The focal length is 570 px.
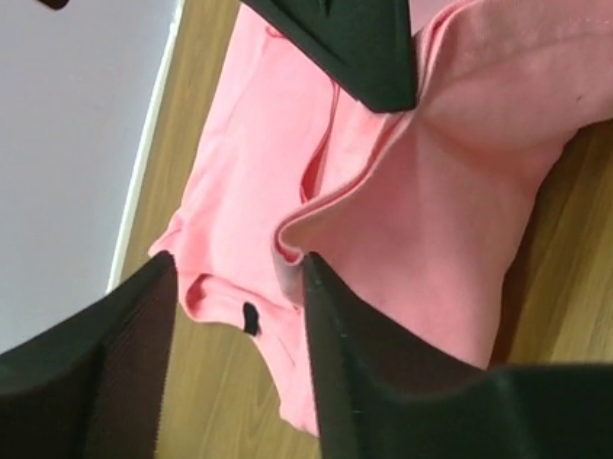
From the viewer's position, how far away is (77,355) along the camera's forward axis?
8.0cm

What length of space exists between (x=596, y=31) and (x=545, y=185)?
9.1cm

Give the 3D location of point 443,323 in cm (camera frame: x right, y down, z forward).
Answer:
(4.9, 3.4, 21.3)

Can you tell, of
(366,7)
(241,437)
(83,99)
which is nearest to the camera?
(366,7)

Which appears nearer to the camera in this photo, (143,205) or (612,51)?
(612,51)

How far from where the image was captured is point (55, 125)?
601 millimetres

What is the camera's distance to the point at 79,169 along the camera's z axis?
62.9cm

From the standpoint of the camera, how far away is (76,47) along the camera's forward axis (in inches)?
23.13

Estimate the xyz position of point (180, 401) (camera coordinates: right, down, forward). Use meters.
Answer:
(-0.107, 0.146, 0.484)

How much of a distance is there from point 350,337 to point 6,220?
61.5cm

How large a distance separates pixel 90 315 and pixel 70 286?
0.619 meters

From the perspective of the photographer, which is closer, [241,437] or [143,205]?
[241,437]

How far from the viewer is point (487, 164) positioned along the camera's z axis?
8.10 inches

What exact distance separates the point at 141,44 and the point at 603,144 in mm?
528

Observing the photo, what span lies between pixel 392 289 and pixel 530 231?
0.273 ft

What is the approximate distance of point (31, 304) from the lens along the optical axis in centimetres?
64.6

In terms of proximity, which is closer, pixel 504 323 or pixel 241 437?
pixel 504 323

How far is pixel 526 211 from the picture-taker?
0.782 ft

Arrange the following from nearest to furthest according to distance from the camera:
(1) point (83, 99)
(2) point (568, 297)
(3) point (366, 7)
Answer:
(3) point (366, 7) → (2) point (568, 297) → (1) point (83, 99)

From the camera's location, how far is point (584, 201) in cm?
23.3

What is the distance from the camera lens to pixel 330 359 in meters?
0.082

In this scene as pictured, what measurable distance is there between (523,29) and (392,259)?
82mm

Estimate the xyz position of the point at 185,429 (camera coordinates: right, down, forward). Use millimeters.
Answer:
(-101, 165, 474)
